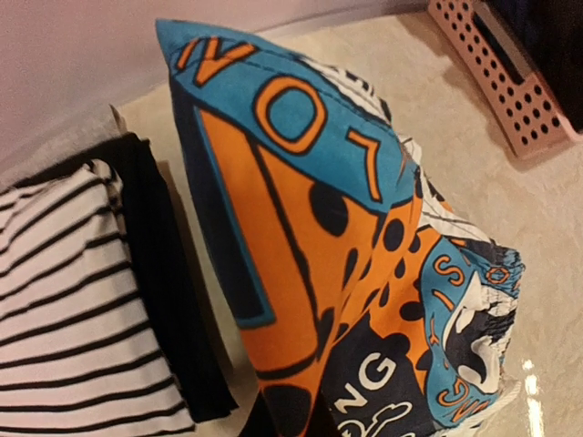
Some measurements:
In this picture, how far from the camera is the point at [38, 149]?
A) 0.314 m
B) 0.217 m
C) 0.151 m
B) 0.217 m
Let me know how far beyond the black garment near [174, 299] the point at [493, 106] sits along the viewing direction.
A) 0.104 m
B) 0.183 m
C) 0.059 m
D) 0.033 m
C) 0.059 m
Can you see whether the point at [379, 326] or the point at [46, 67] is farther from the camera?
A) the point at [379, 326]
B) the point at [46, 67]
B) the point at [46, 67]
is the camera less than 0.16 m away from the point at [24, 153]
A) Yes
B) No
B) No
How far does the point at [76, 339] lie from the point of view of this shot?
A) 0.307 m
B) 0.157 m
B) 0.157 m
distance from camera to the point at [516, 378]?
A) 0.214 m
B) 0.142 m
A) 0.214 m
